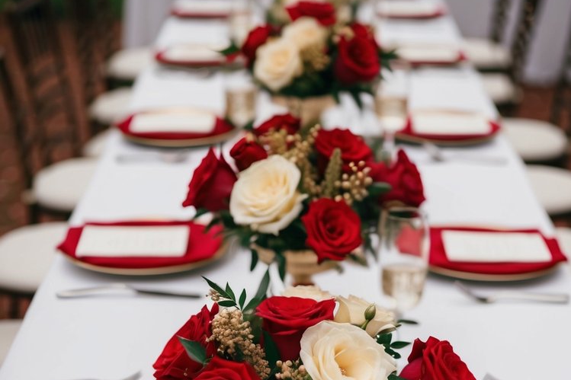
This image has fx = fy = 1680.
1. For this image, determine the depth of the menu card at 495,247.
2.48 metres.
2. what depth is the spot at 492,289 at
It's about 2.42 metres away.
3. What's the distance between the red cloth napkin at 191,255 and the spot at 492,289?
That's roughly 0.44 metres.
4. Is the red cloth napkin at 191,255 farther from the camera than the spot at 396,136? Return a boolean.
False
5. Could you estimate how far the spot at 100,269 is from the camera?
Approximately 2.42 metres.
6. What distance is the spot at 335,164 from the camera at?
That's 2.13 metres.
